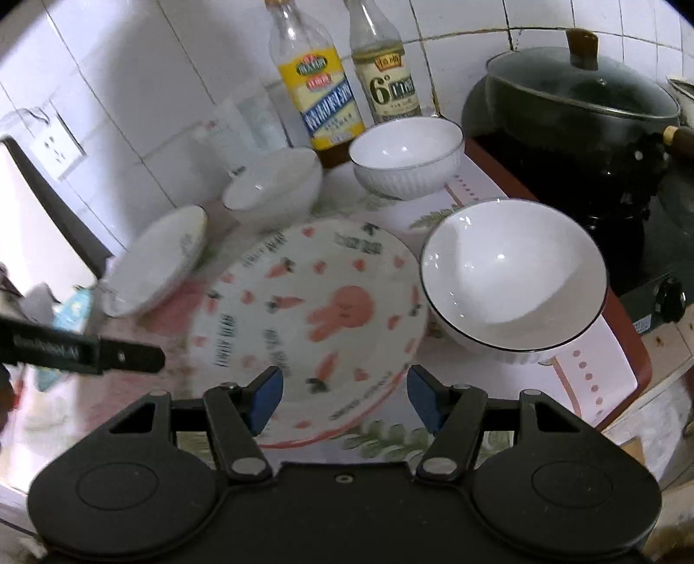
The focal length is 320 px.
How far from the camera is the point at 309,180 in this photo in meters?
0.313

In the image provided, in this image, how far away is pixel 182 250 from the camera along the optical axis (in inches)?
16.57

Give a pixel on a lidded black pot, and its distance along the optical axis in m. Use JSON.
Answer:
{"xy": [581, 113], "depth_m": 0.186}

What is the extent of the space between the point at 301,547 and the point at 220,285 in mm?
284

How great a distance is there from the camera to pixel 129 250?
42.7cm

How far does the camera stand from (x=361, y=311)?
26.8 centimetres

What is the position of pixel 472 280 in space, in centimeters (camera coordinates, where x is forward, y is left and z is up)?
(22.8, -9.6, 1.3)

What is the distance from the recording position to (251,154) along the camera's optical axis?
1.302 ft

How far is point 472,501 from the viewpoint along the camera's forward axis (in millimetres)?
45

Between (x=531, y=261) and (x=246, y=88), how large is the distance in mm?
396

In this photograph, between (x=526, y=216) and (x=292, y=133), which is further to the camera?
(x=292, y=133)

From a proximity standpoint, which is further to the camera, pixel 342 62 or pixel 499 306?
pixel 342 62

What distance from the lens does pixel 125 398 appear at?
28.8cm

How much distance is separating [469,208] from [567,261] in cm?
8.1

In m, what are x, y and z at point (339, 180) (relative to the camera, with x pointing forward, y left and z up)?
(0.395, 0.005, 0.150)

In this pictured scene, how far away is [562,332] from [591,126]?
0.629 ft

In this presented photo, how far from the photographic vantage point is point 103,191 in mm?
416

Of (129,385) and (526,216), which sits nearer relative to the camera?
(526,216)
